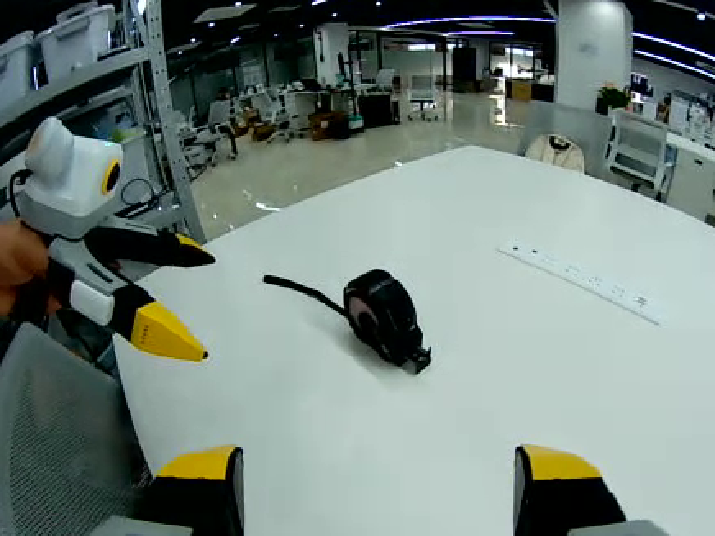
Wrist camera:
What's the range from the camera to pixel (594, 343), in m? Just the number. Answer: 0.343
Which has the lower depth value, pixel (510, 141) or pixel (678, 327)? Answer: pixel (678, 327)
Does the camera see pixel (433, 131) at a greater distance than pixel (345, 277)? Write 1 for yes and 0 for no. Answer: 1
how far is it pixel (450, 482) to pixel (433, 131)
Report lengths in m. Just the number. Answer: 4.863
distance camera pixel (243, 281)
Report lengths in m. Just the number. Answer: 0.532
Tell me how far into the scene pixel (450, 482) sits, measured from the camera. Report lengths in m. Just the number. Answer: 0.242
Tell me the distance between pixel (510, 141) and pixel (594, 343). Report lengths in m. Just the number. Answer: 4.449
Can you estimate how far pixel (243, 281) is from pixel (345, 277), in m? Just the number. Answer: 0.165
